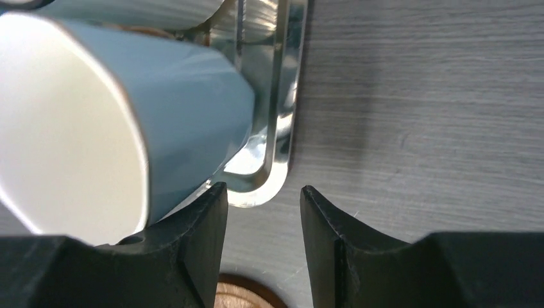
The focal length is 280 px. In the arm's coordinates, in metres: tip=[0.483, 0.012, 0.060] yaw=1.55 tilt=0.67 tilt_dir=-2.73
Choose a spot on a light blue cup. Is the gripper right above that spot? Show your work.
Light blue cup: pixel (127, 104)
Spot straight below the gripper: (283, 169)
Offset right in the image ≈ -0.016 m
Offset up in the image ≈ 0.052 m
Image right, in the arm's axes = (cos(yaw), sin(yaw)) = (cos(1.55), sin(1.55)) = (0.021, 1.000)
Image up, in the arm's axes = (-sin(yaw), cos(yaw)) = (-1.000, 0.021)
Move = offset right * image right + offset up * image up = -0.016 * (0.021, 1.000) + 0.052 * (-1.000, 0.021) = (-0.052, -0.015) m
Goal = tip + move = (0.483, 0.012) + (-0.052, -0.015) = (0.431, -0.003) m
Length of the move = sqrt((-0.052)^2 + (-0.015)^2) = 0.054 m
Lined up (within 0.02 m)? 0.054 >= 0.02, so no
